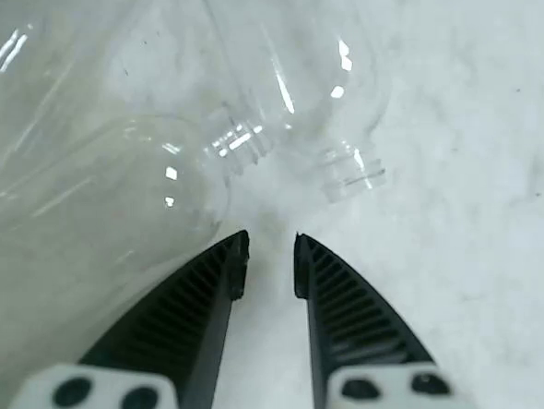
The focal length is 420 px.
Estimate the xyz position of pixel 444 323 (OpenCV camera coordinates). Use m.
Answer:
(0.060, 0.041, 0.146)

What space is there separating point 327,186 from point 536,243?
0.077m

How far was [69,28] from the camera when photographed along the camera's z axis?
136 millimetres

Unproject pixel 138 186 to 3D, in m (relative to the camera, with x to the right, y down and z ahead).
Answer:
(-0.044, -0.006, 0.137)

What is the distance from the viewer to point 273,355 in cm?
14.1

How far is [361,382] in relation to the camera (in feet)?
0.255

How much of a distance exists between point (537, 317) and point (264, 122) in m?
0.118

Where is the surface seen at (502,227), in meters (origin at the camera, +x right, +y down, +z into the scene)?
(0.081, 0.008, 0.149)

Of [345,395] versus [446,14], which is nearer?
[345,395]

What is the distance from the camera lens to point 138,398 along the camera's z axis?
72mm

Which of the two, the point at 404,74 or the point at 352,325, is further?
the point at 404,74

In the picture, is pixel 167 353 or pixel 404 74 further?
pixel 404 74

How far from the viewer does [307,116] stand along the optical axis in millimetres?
143

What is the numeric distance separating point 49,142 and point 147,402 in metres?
0.097

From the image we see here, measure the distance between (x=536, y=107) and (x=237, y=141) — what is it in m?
0.108

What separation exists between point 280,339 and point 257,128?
0.071 m

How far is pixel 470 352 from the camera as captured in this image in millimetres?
147

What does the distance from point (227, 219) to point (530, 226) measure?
0.107 m

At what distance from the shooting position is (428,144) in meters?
0.147

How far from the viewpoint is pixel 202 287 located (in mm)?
108

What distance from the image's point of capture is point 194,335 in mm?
92
